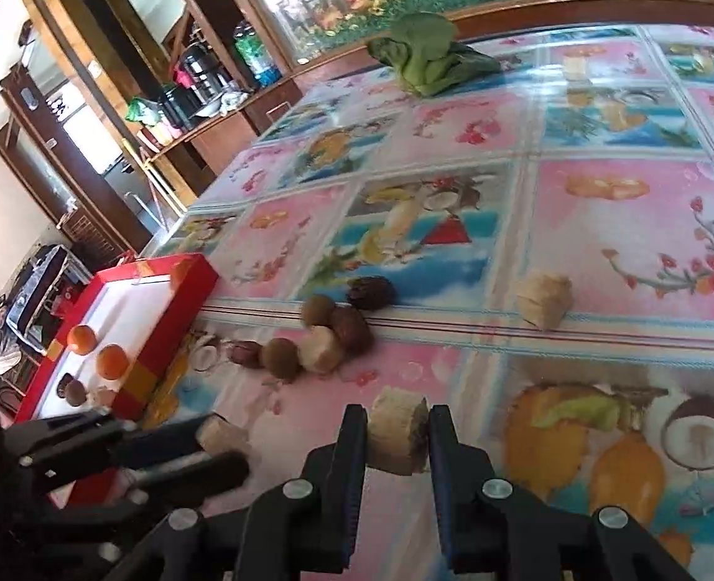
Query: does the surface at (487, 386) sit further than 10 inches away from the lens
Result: nope
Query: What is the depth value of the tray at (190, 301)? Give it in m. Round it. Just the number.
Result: 0.30
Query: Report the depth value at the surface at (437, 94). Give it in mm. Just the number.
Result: 402
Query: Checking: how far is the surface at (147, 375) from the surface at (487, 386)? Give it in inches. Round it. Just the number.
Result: 10
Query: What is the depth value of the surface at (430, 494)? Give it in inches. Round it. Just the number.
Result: 5
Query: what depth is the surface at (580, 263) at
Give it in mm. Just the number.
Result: 166
